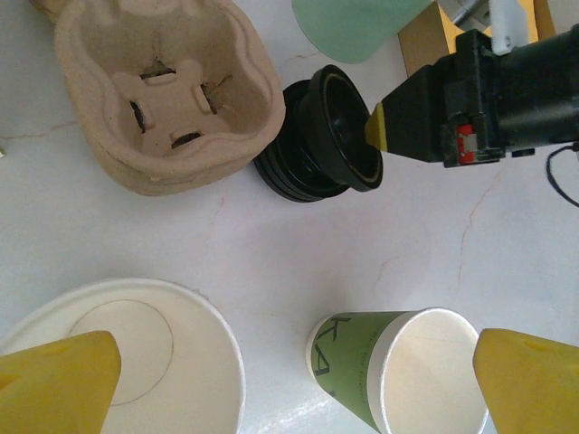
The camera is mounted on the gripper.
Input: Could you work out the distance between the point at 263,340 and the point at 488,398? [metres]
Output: 0.205 m
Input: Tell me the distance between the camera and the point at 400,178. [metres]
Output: 0.363 m
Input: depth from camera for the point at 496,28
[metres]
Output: 0.189 m
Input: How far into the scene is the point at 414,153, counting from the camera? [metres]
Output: 0.223 m
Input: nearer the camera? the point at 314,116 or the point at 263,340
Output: the point at 314,116
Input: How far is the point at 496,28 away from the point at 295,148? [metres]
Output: 0.136 m
